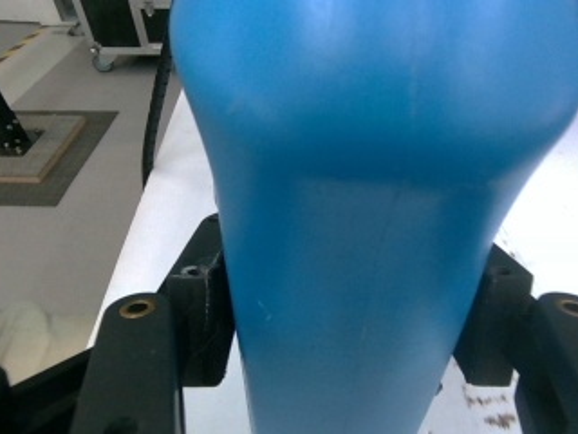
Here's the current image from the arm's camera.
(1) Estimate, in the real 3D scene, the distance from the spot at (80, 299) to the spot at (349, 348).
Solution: Approximately 122.7 cm
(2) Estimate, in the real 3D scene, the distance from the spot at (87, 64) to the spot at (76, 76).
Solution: Approximately 17.1 cm
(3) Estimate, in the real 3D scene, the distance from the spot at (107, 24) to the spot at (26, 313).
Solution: Approximately 230.8 cm
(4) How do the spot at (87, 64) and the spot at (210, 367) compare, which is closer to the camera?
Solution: The spot at (210, 367)
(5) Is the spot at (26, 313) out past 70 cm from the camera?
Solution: Nope
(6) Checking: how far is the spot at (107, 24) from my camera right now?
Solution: Approximately 221.4 cm
